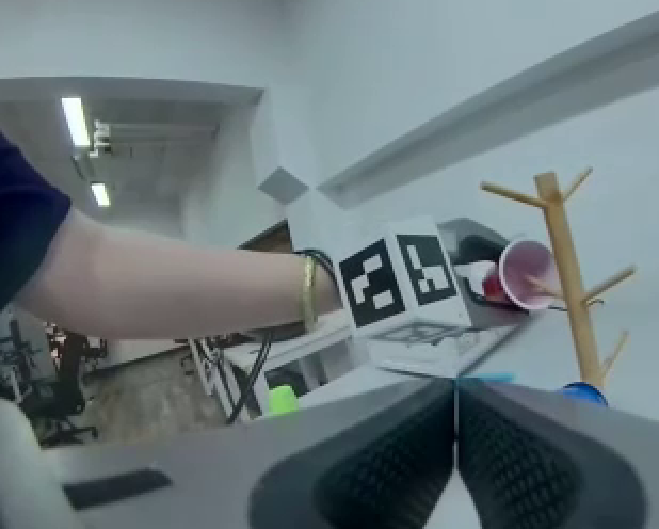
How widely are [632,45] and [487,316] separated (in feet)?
3.179

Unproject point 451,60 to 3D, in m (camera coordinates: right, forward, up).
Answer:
(0.375, 0.928, 0.711)

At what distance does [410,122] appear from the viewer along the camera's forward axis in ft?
3.788

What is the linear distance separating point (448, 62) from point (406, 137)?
1.174 feet

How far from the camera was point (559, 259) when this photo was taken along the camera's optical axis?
0.235 meters

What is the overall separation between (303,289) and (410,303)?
0.107m

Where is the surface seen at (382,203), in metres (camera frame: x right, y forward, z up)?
(0.259, 1.615, 0.307)

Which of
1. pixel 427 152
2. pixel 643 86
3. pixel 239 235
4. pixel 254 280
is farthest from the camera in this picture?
pixel 239 235

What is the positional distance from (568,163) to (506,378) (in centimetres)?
71.8

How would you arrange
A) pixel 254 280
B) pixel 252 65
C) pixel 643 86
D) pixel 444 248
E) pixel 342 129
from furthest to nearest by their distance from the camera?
pixel 252 65
pixel 342 129
pixel 643 86
pixel 254 280
pixel 444 248

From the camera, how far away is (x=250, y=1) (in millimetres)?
1833

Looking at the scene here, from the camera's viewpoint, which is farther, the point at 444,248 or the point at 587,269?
the point at 587,269

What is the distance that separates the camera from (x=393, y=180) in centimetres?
151.0

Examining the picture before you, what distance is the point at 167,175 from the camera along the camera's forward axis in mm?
5168

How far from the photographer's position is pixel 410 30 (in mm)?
1058

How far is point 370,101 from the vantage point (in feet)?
4.398

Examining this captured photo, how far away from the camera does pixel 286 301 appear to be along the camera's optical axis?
0.281 m

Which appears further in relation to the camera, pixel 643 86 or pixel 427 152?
pixel 427 152

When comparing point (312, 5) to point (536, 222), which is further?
point (312, 5)

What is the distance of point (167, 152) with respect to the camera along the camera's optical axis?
442.9cm

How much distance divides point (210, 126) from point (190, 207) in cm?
196.7

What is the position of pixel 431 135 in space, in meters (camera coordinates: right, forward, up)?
(0.404, 1.238, 0.545)

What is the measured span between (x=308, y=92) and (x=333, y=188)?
1.915 ft
